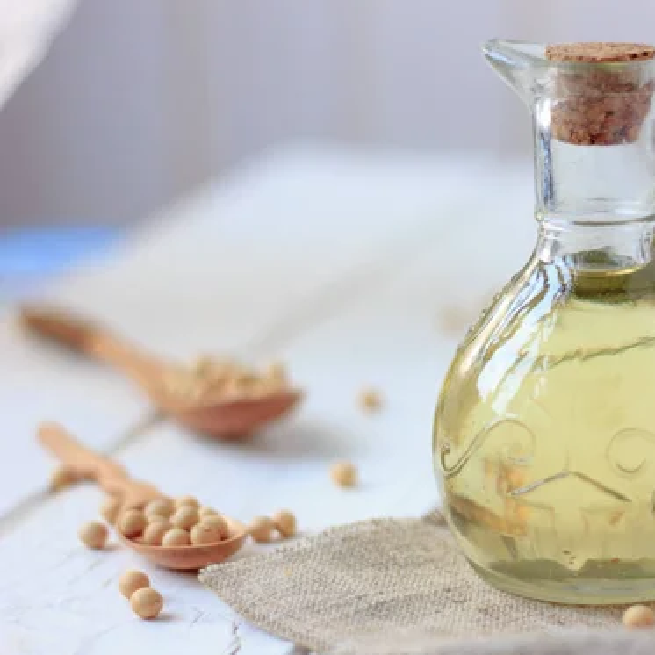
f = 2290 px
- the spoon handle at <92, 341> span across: 1.1 cm.
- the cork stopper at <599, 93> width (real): 2.7 cm.
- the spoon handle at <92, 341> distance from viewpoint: 75.7 cm.
